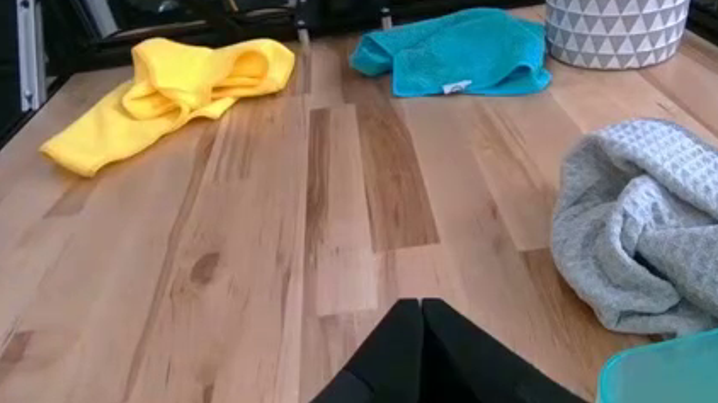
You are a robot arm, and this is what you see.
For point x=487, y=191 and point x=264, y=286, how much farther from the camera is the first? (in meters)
0.052 metres.
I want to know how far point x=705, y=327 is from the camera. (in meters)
0.243 metres.
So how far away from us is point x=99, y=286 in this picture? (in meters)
0.357 metres.
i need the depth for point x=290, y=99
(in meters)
0.572 metres.
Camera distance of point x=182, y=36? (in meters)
0.754 metres.
